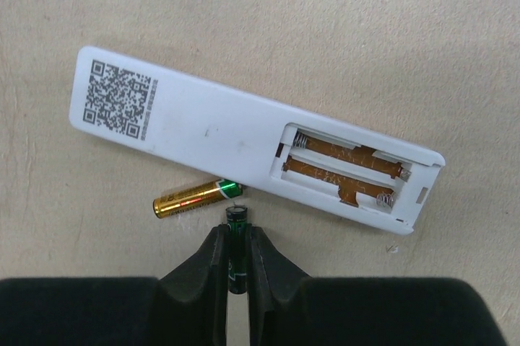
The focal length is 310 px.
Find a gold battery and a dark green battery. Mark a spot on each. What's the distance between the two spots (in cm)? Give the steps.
Gold battery: at (218, 190), depth ≈ 14.4 cm
Dark green battery: at (235, 212), depth ≈ 14.5 cm
Difference across the image ≈ 1.3 cm
Depth difference = 14.5 - 14.4 = 0.1 cm
Total distance = √(difference across the image² + depth difference²) = √(1.3² + 0.1²) = 1.3 cm
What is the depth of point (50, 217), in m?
0.17
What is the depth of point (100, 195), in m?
0.16
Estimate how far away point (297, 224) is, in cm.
15.0
